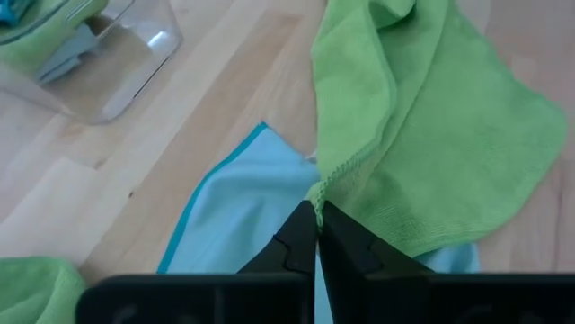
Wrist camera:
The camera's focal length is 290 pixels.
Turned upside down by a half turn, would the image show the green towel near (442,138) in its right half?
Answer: no
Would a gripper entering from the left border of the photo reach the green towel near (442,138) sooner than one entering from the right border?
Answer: no
